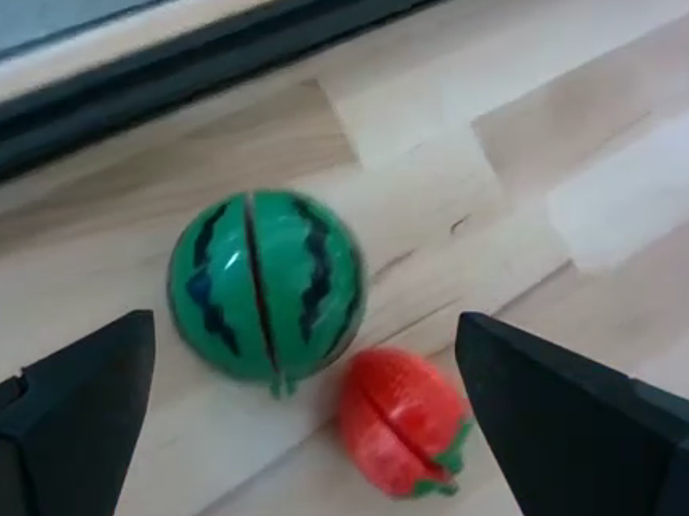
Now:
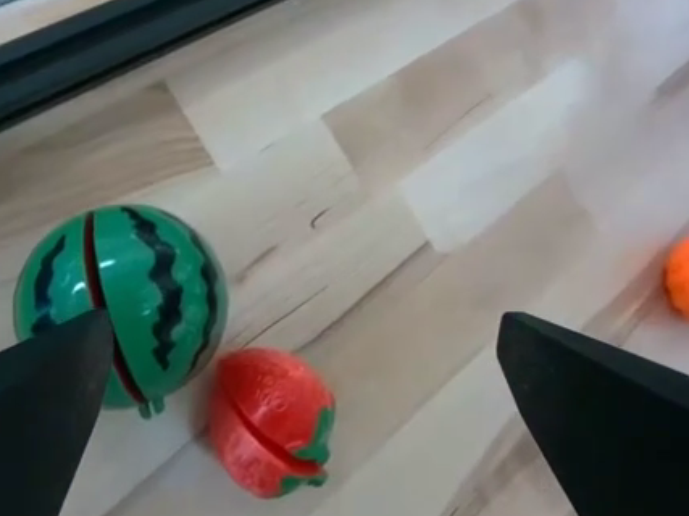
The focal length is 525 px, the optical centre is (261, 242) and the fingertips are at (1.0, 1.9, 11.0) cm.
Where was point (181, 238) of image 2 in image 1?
[331, 222]
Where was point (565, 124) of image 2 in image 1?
out of view
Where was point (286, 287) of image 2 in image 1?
[421, 292]
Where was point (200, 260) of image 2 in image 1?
[348, 245]
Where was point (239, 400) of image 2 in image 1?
[376, 395]
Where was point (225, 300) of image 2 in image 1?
[366, 291]
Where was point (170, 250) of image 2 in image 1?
[320, 232]
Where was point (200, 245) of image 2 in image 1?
[347, 233]
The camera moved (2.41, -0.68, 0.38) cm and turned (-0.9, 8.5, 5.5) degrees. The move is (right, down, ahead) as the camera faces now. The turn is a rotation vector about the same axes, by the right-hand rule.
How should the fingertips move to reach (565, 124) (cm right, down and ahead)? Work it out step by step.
Match in image 1: out of view, so can't triangulate
Depth ≈ 28.4 cm
Right of the camera ≈ 16.7 cm
Down from the camera ≈ -6.4 cm
Offset = (right, down, depth) − fingertips = (16.7, -6.4, 28.4) − (1.0, 1.9, 11.0) = (15.7, -8.3, 17.4) cm
Is that point where the fingertips would close? no
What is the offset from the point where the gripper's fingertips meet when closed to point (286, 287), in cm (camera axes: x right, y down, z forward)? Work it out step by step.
Match in image 1: (421, 292)
Lens distortion: small
Without the rotation = (421, 292) rotated by (0.9, -8.5, -5.5) degrees = (342, 271)
Shift in x = 342 − 286 = 56 px
Pixels from centre = 342 − 261 = 81 px
Depth = (focal length × move right − pixels from centre × move ahead) ÷ shift = (525 × 2.41 − 81 × 0.38) ÷ 56 = (1265.25 − 30.78) ÷ 56 = 1234.47 ÷ 56 = 22.0 cm
Right of the camera = (x − centre x) × depth ÷ focal length = (286 − 261) × 22.0 ÷ 525 = 1.0 cm
Down from the camera = (y − centre y) × depth ÷ focal length = (287 − 242) × 22.0 ÷ 525 = 1.9 cm
Offset = (right, down, depth) − fingertips = (1.0, 1.9, 22.0) − (1.0, 1.9, 11.0) = (0.0, 0.0, 11.0) cm
Is that point where the fingertips would close? no
